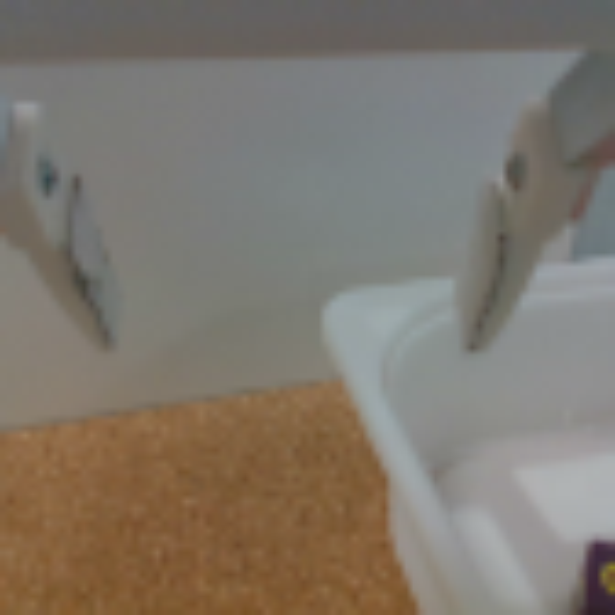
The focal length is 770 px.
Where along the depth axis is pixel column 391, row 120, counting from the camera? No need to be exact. 41 cm
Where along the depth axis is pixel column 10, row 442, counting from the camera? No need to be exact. 42 cm
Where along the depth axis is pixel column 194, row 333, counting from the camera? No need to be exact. 44 cm
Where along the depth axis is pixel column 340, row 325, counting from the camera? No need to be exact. 35 cm
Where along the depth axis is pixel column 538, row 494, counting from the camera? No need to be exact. 40 cm
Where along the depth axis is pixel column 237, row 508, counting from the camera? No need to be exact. 39 cm
